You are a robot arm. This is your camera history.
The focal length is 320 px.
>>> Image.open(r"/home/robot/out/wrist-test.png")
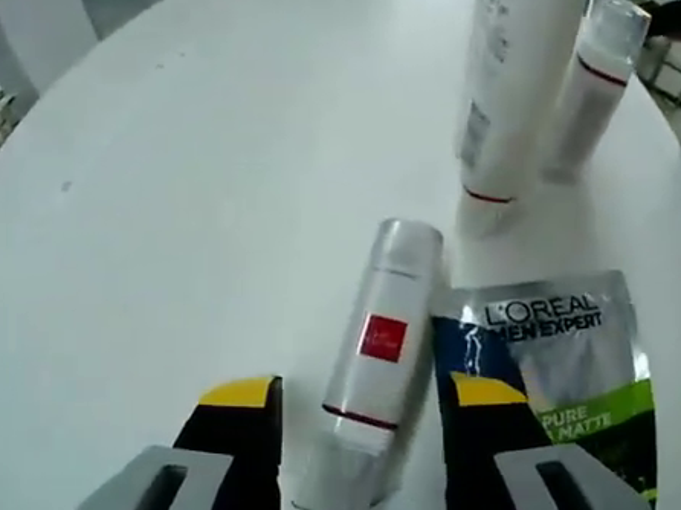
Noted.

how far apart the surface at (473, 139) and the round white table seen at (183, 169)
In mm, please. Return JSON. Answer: {"answer_mm": 192}
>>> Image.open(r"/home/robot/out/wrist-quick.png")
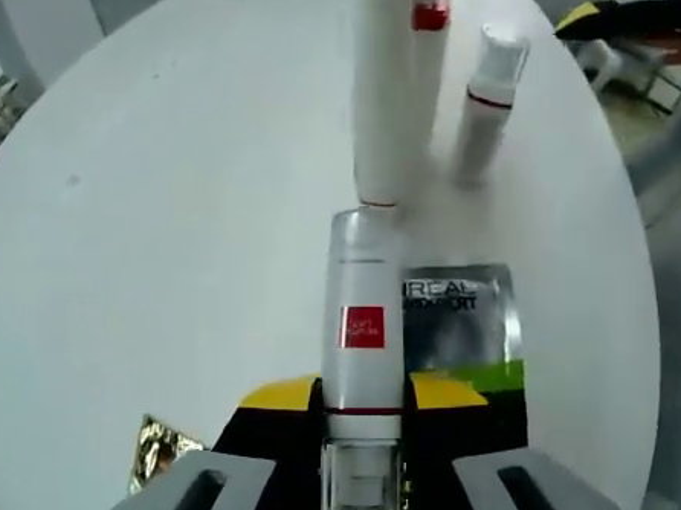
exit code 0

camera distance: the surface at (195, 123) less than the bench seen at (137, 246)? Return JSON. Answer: {"answer": false}
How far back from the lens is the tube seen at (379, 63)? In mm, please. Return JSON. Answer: {"answer_mm": 102}
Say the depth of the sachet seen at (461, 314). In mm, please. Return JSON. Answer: {"answer_mm": 181}
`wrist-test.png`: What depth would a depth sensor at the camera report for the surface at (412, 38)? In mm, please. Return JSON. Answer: {"answer_mm": 274}
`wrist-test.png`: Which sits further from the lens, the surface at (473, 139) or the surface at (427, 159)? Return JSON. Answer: {"answer": "surface at (427, 159)"}
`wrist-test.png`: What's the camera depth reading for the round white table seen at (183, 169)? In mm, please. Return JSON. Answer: {"answer_mm": 208}
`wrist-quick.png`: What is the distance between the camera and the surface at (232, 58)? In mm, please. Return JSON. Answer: {"answer_mm": 363}
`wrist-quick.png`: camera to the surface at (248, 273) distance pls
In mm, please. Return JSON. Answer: {"answer_mm": 208}
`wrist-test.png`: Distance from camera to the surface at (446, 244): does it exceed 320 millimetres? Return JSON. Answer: {"answer": false}
